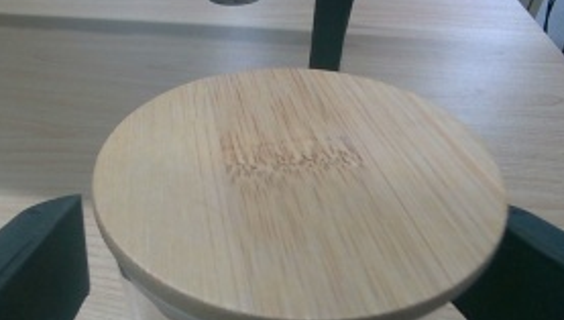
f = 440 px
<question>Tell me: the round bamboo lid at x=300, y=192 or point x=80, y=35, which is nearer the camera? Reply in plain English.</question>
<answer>Between point x=80, y=35 and the round bamboo lid at x=300, y=192, the nearer to the camera turns out to be the round bamboo lid at x=300, y=192.</answer>
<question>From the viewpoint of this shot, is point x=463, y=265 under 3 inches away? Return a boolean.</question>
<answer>true</answer>
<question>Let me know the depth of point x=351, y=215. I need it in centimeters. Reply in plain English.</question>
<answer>Seen from the camera, point x=351, y=215 lies at a depth of 7.0 centimeters.</answer>
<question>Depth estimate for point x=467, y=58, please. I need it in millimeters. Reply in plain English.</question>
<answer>The camera is separated from point x=467, y=58 by 327 millimeters.</answer>
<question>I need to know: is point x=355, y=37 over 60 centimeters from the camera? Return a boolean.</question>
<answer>false</answer>
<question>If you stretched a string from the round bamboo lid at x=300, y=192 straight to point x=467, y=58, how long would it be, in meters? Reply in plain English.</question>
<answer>From the round bamboo lid at x=300, y=192 to point x=467, y=58 it is 0.292 meters.</answer>
